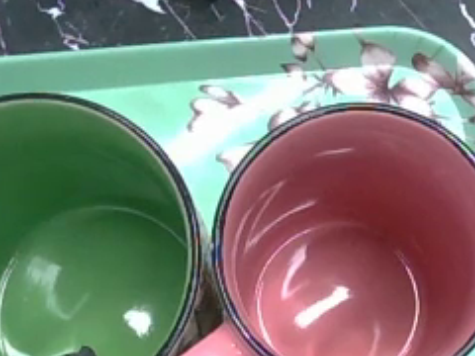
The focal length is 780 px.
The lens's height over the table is 33.8 cm.
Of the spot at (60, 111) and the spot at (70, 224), the spot at (70, 224) is lower.
